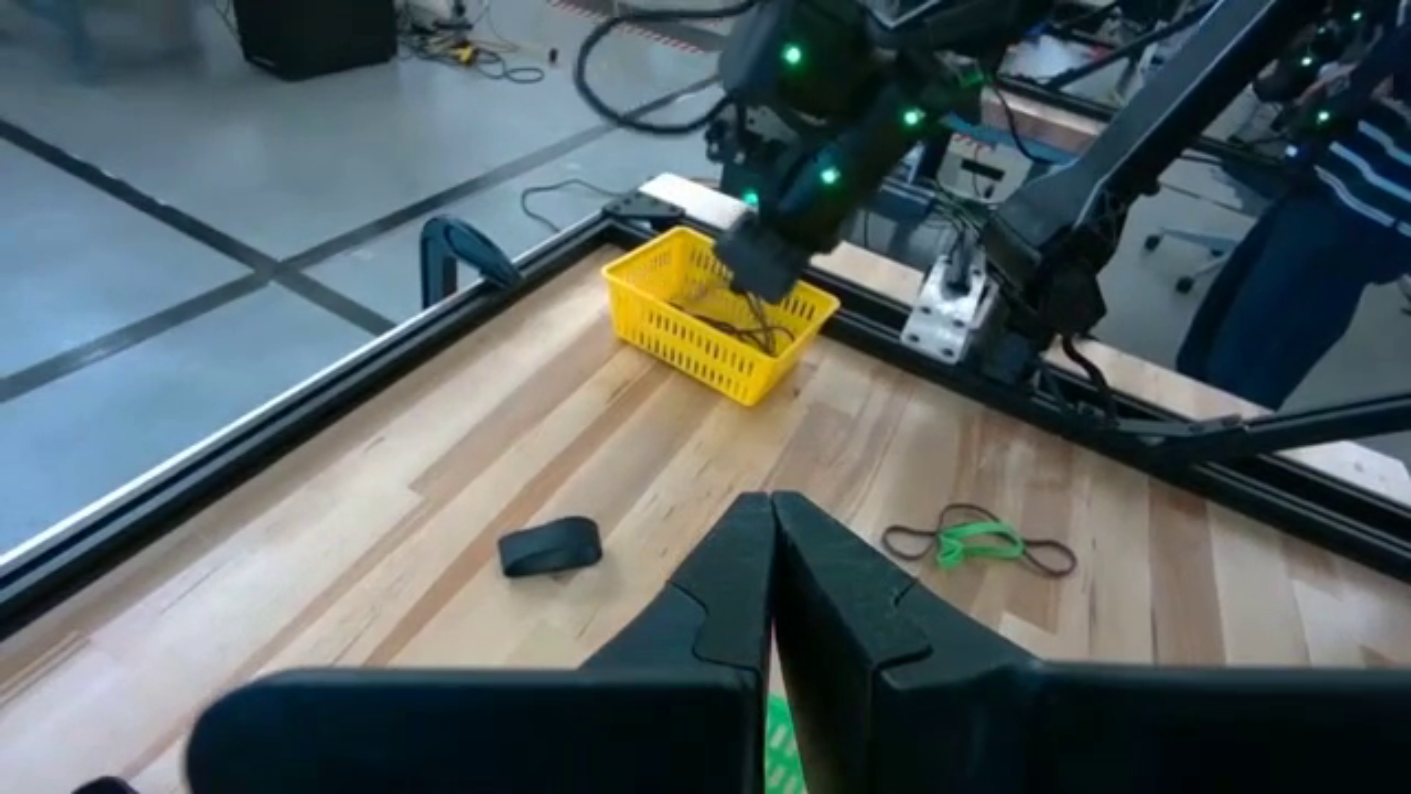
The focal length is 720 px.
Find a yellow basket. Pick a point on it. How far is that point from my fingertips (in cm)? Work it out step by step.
Where the fingertips would meet: pixel (776, 528), depth ≈ 11.0 cm
Yellow basket: pixel (673, 331), depth ≈ 51.7 cm
Ahead = object depth - fingertip depth = 51.7 - 11.0 = 40.7 cm
Right of the fingertips ≈ -3.7 cm
Down from the fingertips ≈ -7.0 cm
Straight-line distance = sqrt(ahead^2 + right^2 + down^2) = sqrt(40.7^2 + (-3.7)^2 + (-7.0)^2) = 41.5 cm
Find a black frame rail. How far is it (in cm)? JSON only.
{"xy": [1266, 486], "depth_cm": 53.8}
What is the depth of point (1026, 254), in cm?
50.6
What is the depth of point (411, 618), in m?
0.351
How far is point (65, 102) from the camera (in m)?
2.499
